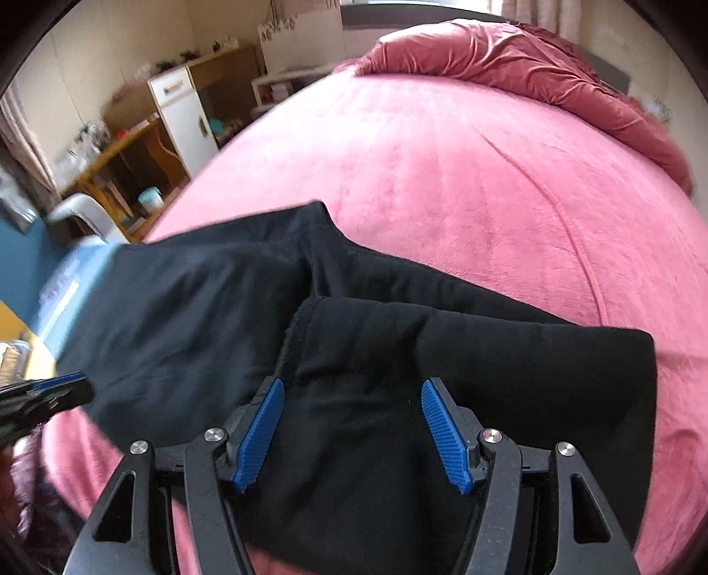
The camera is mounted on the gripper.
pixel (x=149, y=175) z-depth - 40.2 inches
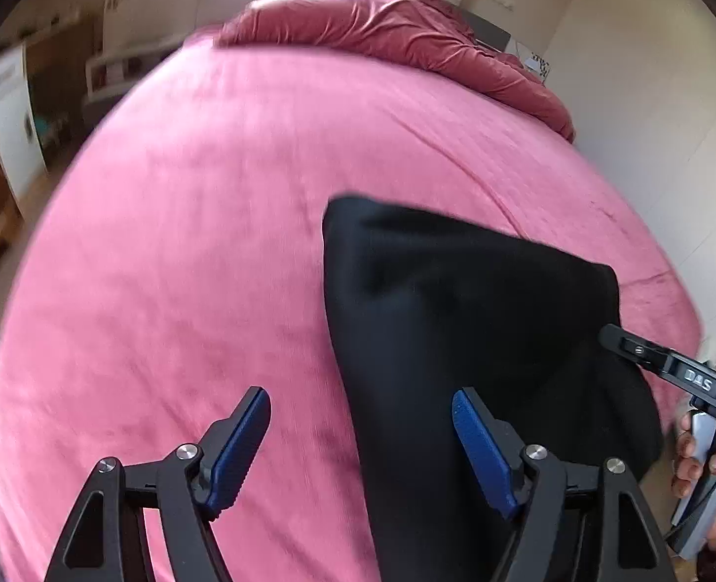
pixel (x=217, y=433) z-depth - 3.0 inches
